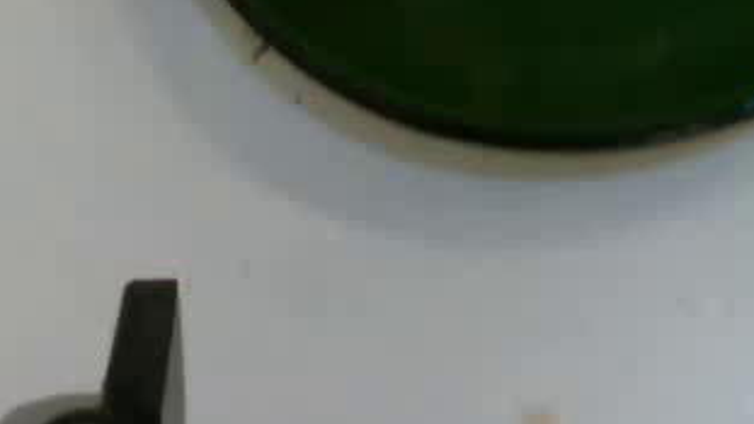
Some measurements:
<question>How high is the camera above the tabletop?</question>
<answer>0.384 m</answer>
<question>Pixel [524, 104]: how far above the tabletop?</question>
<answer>0.016 m</answer>
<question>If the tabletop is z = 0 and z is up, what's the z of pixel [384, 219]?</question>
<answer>0.000 m</answer>
